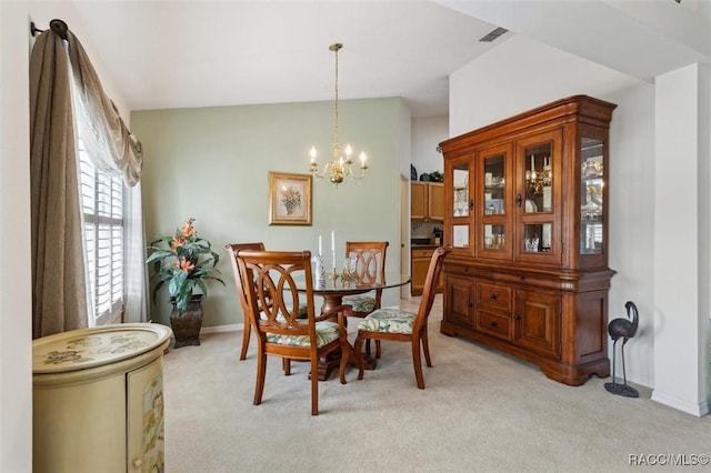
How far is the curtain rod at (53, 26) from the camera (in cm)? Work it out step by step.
Edge pixels: (29, 26), (68, 30)
True span ≈ 18.1 cm
Span in pixels = √((68 − 29)² + (30 − 26)²) = 39 px
Focal length ≈ 350 px
Depth = focal length × true span / span in pixels = 350 × 18.1 / 39 = 162.4 cm
